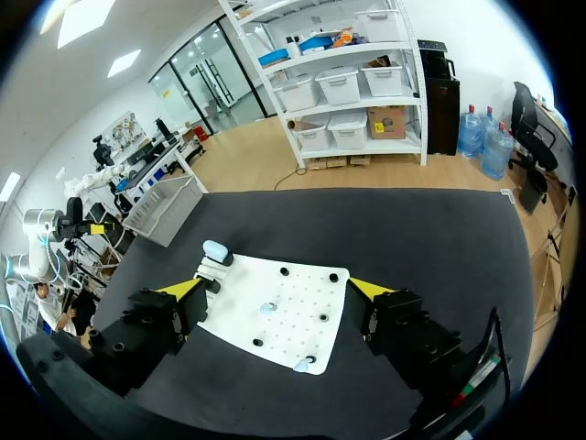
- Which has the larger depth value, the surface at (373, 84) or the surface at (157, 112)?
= surface at (157, 112)
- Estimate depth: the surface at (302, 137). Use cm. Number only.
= 160
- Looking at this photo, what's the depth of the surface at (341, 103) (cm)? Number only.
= 118
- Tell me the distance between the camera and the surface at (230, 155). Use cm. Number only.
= 280
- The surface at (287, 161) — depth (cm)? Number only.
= 203
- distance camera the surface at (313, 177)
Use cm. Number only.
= 169
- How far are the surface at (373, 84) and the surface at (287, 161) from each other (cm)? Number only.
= 121
